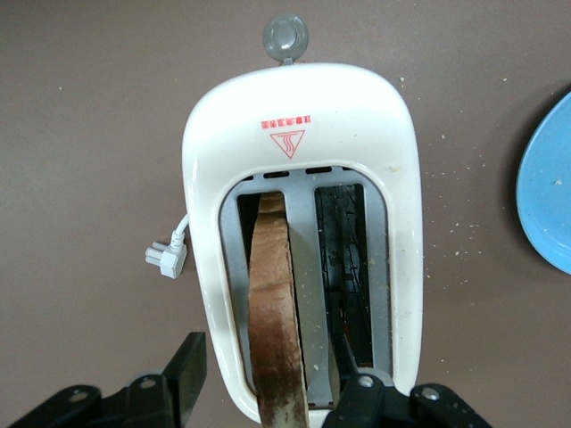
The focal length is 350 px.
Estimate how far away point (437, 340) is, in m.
0.375
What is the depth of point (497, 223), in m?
0.336
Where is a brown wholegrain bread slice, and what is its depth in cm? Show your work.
Position in the image: (274, 311)
Edge pixels: (248, 314), (295, 309)
Size in pixels = sqrt((295 - 248)^2 + (314 - 309)^2) = 47 px
True size ≈ 1.8 cm
Depth = focal length * true size / size in pixels = 350 * 1.8 / 47 = 13.4 cm
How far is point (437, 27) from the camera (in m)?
0.294
